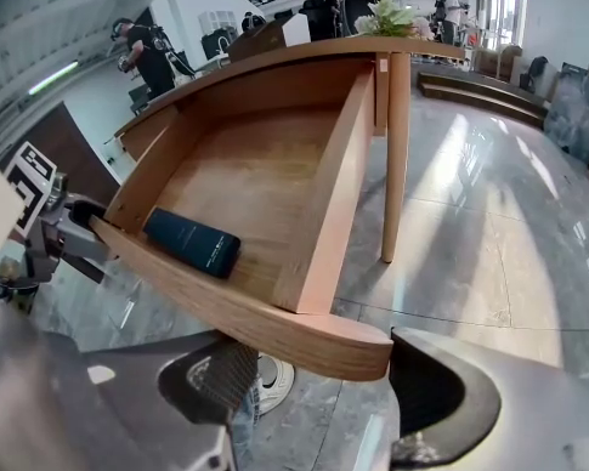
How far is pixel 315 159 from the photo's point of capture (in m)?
0.204

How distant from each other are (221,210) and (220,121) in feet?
0.767

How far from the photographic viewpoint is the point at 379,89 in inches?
6.90

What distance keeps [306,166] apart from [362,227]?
14.62 inches

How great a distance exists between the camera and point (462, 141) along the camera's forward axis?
0.689 meters

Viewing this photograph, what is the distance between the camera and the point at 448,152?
2.129 ft

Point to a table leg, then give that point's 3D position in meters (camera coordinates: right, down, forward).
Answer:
(397, 163), at (0.164, -0.119, 0.255)

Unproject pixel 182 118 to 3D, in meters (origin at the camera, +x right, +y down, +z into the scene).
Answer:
(-0.218, -0.219, 0.293)

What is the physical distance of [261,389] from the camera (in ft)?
0.965

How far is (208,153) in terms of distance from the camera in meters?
0.293

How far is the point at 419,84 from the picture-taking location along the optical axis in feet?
4.605

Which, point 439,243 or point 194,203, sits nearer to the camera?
point 194,203

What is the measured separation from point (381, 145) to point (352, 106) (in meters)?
0.814

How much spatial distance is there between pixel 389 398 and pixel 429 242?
40.4cm

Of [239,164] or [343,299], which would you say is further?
[343,299]

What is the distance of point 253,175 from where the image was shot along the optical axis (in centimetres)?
22.8

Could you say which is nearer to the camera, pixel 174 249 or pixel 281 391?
pixel 174 249

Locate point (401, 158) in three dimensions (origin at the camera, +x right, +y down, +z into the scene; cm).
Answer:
(16.7, -12.6, 24.8)
